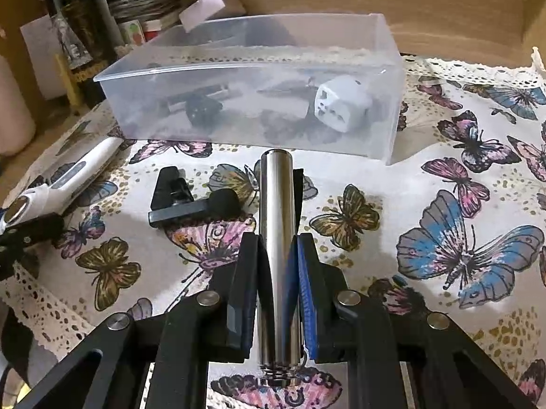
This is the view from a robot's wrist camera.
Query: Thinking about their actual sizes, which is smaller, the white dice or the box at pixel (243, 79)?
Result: white dice
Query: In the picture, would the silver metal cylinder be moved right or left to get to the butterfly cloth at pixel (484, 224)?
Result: right
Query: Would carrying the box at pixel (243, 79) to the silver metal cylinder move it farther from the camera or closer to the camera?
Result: closer
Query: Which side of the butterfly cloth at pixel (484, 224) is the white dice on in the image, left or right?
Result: left
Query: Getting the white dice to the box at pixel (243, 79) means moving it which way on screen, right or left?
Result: left
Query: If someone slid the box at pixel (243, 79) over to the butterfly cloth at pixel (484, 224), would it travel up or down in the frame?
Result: down
